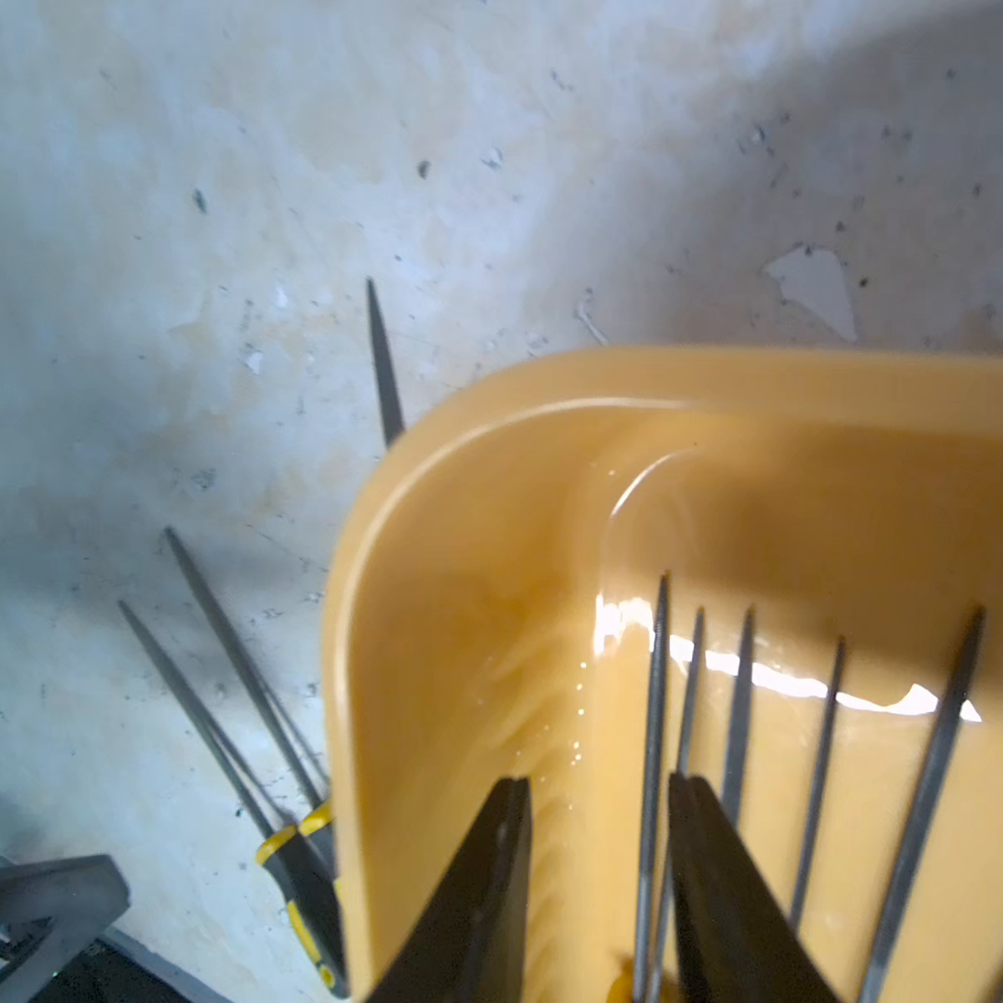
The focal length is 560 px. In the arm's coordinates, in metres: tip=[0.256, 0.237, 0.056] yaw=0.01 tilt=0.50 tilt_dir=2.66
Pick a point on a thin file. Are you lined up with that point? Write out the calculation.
Thin file: pixel (654, 695)
Going straight down, the gripper lands at: (663, 678)
Error right in the image ≈ -0.002 m
Error up in the image ≈ -0.004 m
Image right, in the arm's axes = (cos(yaw), sin(yaw)) = (cos(0.01), sin(0.01)) = (1.000, 0.010)
Image up, in the arm's axes = (-sin(yaw), cos(yaw)) = (-0.010, 1.000)
Move = error right × image right + error up × image up = -0.002 × (1.000, 0.010) + (-0.004) × (-0.010, 1.000) = (-0.002, -0.004) m
Goal = tip + move = (0.256, 0.237) + (-0.002, -0.004) = (0.254, 0.233) m
Length of the move = √((-0.002)² + (-0.004)²) = 0.004 m
Lined up (within 0.02 m)? 0.004 < 0.02, so yes
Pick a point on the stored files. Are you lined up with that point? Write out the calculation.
Stored files: pixel (930, 783)
Going straight down, the gripper lands at: (663, 678)
Error right in the image ≈ 0.056 m
Error up in the image ≈ -0.009 m
Image right, in the arm's axes = (cos(yaw), sin(yaw)) = (cos(0.01), sin(0.01)) = (1.000, 0.010)
Image up, in the arm's axes = (-sin(yaw), cos(yaw)) = (-0.010, 1.000)
Move = error right × image right + error up × image up = 0.056 × (1.000, 0.010) + (-0.009) × (-0.010, 1.000) = (0.056, -0.008) m
Goal = tip + move = (0.256, 0.237) + (0.056, -0.008) = (0.312, 0.229) m
Length of the move = √(0.056² + (-0.008)²) = 0.057 m
Lined up (within 0.02 m)? 0.057 ≥ 0.02, so no
